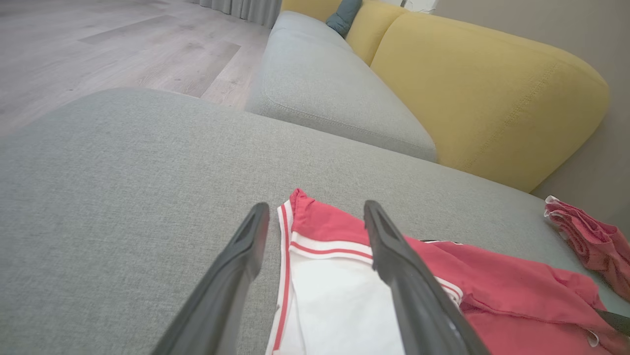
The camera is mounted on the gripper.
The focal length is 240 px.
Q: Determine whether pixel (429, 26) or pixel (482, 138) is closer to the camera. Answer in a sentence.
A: Between pixel (429, 26) and pixel (482, 138), the one more in the foreground is pixel (482, 138).
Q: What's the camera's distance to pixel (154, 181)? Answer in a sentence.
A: Relative to the camera, pixel (154, 181) sits at a depth of 231 mm.
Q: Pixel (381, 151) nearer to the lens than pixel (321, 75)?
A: yes
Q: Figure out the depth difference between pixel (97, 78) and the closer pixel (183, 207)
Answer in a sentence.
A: The difference in camera distance, pixel (97, 78) minus pixel (183, 207), is 795 mm.
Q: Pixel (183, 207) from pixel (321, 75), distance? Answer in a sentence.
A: The distance of pixel (183, 207) from pixel (321, 75) is about 670 mm.
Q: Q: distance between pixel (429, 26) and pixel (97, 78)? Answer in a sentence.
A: The direct distance between pixel (429, 26) and pixel (97, 78) works out to 1479 mm.
